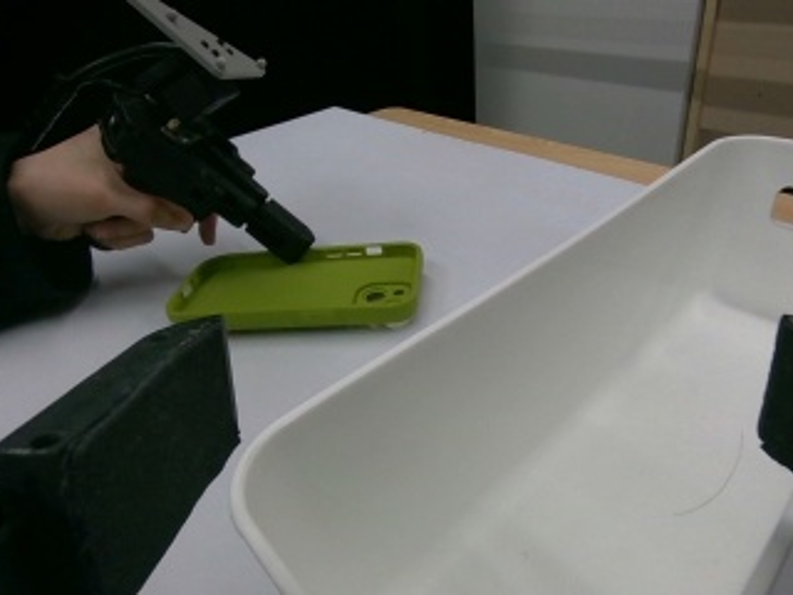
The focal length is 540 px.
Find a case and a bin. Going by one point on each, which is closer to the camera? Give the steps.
Case: at (283, 291), depth ~ 34.0 cm
Bin: at (615, 308), depth ~ 23.7 cm
Compare the depths: 23.7 < 34.0
Closer to the camera: bin
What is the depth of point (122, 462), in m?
0.061
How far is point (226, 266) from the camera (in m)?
0.370
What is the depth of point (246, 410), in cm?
26.7
